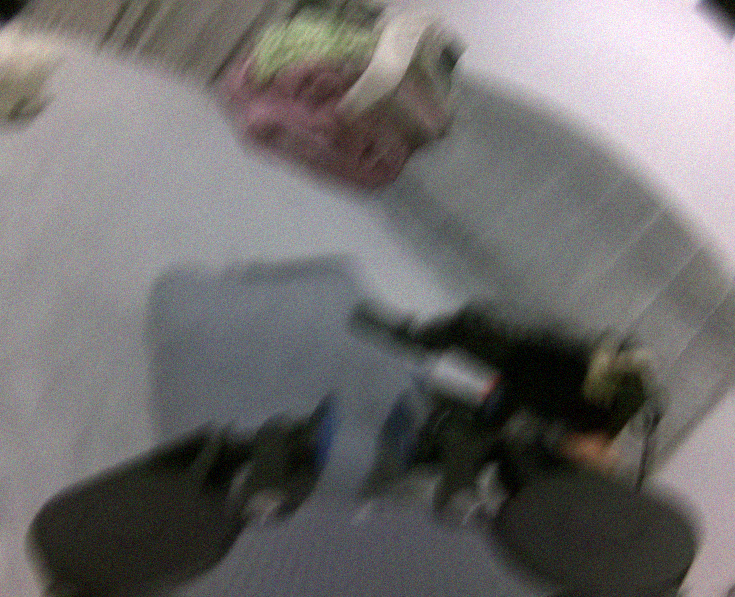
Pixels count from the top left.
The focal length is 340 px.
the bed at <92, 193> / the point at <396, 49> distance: 84.5 cm.
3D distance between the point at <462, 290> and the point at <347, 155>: 50.4 cm.
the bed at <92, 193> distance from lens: 22.8 cm.
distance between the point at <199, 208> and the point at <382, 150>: 74.4 cm.
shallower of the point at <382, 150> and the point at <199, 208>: The point at <199, 208>.
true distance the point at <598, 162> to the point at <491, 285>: 49.7 cm.
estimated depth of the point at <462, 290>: 77.3 cm.
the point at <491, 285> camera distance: 76.9 cm.
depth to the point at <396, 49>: 70.2 cm.
